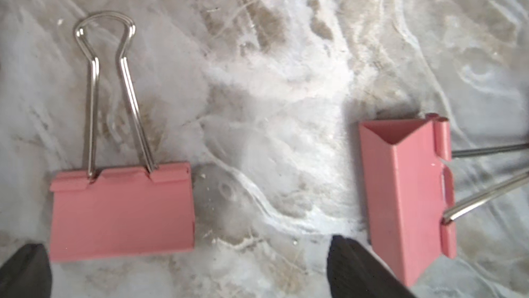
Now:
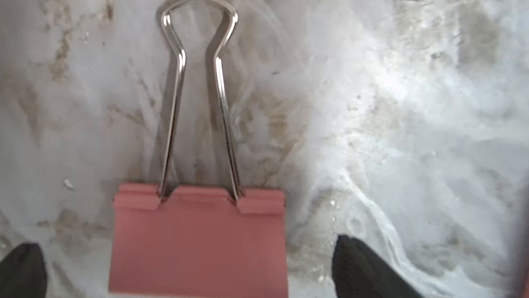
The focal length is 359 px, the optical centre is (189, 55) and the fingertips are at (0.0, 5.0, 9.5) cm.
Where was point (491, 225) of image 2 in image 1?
[326, 166]
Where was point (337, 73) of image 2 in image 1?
[177, 73]
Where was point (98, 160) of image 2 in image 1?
[14, 183]
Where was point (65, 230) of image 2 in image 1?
[1, 250]
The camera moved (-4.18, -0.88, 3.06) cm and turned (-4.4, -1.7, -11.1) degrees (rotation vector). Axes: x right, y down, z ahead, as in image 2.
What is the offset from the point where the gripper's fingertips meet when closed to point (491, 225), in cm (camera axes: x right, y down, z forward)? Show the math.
Match in image 1: (326, 166)
Lens distortion: small
Corrected for the turn = (326, 166) rotated by (4.4, 1.7, 11.1) degrees = (314, 162)
Disparity in x = 314 − 491 = -177 px
Pixels from centre = 314 − 189 = 125 px
Depth = (focal length × move right − pixels from centre × move ahead) / disparity = (359 × (-4.18) − 125 × 3.06) / (-177) = (-1500.62 − 382.5) / (-177) = -1883.12 / (-177) = 10.6 cm
Right of the camera ≈ 8.9 cm
Down from the camera ≈ 4.7 cm
Offset = (right, down, depth) − fingertips = (8.9, 4.7, 10.6) − (0.0, 5.0, 9.5) = (8.9, -0.3, 1.1) cm
Between the fingers? no
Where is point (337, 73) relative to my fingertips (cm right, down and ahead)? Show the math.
Match in image 1: (177, 73)
Lens distortion: small
Corrected for the turn = (177, 73) rotated by (4.4, 1.7, 11.1) degrees = (187, 44)
Disparity in x = 187 − 337 = -150 px
Pixels from centre = 187 − 189 = -2 px
Depth = (focal length × move right − pixels from centre × move ahead) / disparity = (359 × (-4.18) − (-2) × 3.06) / (-150) = (-1500.62 − (-6.12)) / (-150) = -1494.5 / (-150) = 10.0 cm
Right of the camera = (x − centre x) × depth / focal length = (337 − 189) × 10.0 / 359 = 4.1 cm
Down from the camera = (y − centre y) × depth / focal length = (73 − 55) × 10.0 / 359 = 0.5 cm
Offset = (right, down, depth) − fingertips = (4.1, 0.5, 10.0) − (0.0, 5.0, 9.5) = (4.1, -4.5, 0.5) cm
Between the fingers? no
